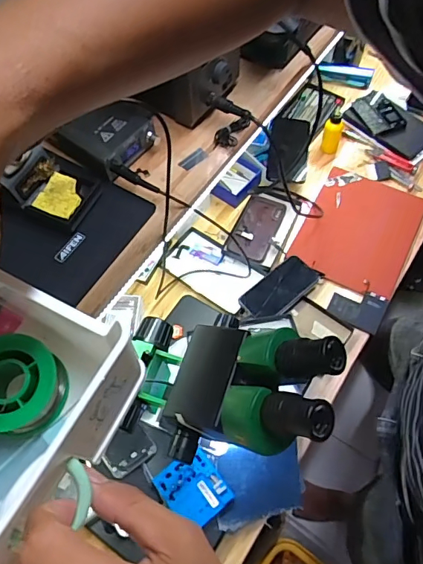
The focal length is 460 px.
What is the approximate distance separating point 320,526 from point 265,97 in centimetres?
105.6

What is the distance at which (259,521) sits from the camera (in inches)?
25.44

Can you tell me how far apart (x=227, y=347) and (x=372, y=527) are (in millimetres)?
420

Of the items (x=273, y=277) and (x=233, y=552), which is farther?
(x=273, y=277)

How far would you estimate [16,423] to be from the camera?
0.249 metres

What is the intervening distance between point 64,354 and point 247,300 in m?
0.512

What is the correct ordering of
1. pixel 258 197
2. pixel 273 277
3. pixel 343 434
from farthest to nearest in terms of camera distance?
1. pixel 343 434
2. pixel 258 197
3. pixel 273 277

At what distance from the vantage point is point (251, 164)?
905 mm

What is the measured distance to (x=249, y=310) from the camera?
2.512ft

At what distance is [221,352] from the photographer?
0.501 meters

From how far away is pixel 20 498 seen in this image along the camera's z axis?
201mm

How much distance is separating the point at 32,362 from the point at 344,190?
749 millimetres

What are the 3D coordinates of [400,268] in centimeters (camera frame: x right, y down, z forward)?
(33.0, -2.3, 81.3)

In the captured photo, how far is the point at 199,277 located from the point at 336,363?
0.438 metres

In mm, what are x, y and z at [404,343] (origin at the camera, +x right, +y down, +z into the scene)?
(291, 92, 704)

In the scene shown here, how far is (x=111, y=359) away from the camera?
0.221 m

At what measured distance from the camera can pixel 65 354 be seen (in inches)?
11.45

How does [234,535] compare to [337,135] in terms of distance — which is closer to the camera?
[234,535]

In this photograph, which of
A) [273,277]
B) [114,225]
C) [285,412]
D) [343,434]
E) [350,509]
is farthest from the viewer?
[343,434]

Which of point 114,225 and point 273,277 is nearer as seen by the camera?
point 114,225

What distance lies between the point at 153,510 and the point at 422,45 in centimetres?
27.4

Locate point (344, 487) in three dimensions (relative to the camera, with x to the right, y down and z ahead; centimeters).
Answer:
(36.9, 57.1, 130.0)

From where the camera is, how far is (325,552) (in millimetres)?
1088
